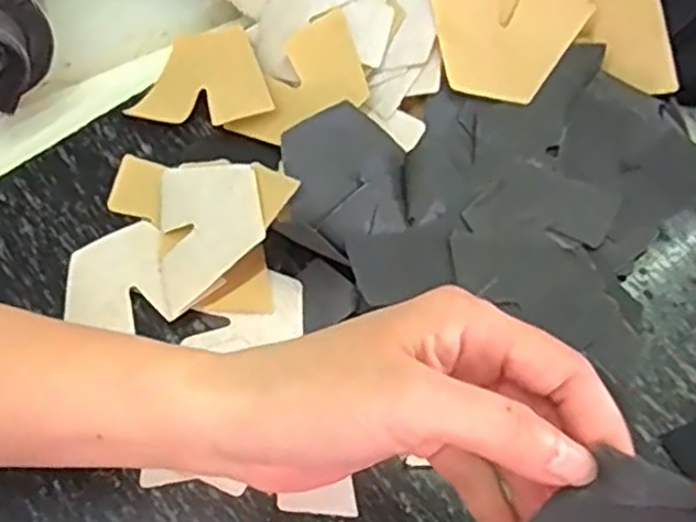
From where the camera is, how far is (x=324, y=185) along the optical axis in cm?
35.3

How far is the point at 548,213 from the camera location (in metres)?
0.37

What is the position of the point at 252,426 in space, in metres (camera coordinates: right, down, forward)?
(-0.029, 0.049, 0.208)

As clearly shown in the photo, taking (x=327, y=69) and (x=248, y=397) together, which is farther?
(x=327, y=69)

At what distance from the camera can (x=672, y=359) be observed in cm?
35.2

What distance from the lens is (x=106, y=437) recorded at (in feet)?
0.76

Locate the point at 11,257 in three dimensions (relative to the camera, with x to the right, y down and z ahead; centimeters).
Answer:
(-17.4, -0.1, 36.7)

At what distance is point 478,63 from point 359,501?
22.7 centimetres

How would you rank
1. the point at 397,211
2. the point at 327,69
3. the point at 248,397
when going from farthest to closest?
the point at 327,69 → the point at 397,211 → the point at 248,397

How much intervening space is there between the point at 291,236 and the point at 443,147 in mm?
93

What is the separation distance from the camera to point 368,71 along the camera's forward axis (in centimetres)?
39.9

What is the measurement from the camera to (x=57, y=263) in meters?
0.36

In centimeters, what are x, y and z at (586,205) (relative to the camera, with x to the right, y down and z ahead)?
(11.3, -2.4, 37.6)

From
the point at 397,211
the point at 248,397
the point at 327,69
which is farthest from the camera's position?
the point at 327,69

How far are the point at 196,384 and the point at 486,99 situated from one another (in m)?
0.25

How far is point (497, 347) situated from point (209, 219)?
18.0 centimetres

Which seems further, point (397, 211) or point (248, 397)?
point (397, 211)

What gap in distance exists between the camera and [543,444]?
202 millimetres

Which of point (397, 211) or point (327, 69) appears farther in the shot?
point (327, 69)

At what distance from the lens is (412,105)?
1.319ft

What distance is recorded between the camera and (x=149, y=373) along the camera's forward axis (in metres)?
0.22

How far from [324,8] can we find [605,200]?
17.8 cm

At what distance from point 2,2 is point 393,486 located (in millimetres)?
315
